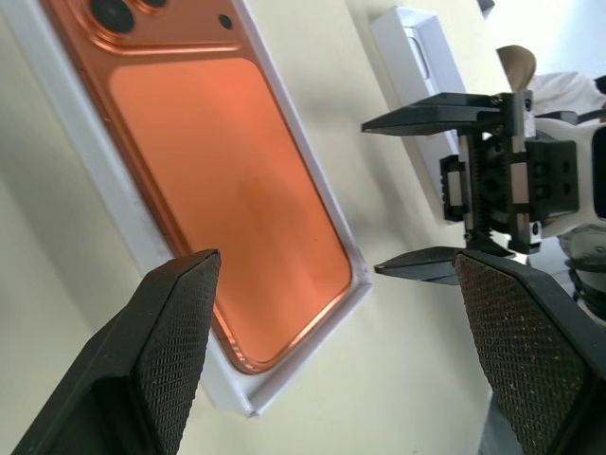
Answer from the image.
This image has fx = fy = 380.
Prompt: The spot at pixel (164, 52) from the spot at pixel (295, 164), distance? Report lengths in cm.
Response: 7.0 centimeters.

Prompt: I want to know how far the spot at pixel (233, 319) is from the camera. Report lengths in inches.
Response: 5.0 inches.

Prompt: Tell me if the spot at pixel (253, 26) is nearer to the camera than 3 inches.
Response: No.

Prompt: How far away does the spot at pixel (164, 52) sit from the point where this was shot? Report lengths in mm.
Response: 130 millimeters.

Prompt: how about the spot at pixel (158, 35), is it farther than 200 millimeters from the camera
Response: No.

